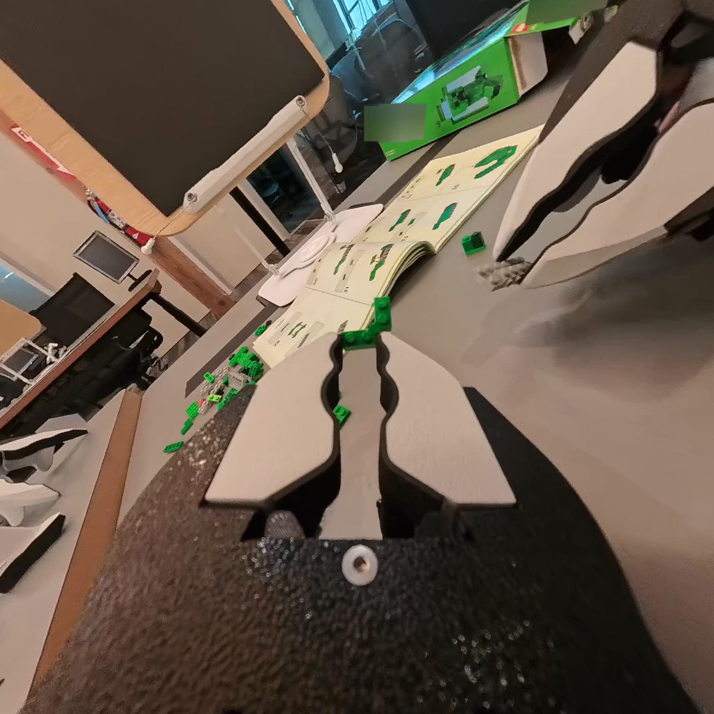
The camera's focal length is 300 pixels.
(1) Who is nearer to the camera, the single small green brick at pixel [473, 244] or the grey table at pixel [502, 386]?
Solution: the grey table
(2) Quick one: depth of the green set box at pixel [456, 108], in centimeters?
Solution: about 46.6 cm
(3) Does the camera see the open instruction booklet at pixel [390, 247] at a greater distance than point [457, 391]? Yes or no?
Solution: yes
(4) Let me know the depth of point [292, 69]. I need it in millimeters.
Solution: about 393 mm
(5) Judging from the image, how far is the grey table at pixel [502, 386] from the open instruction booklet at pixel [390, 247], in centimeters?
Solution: about 18.9 cm
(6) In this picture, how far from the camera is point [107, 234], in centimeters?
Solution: about 288.9 cm
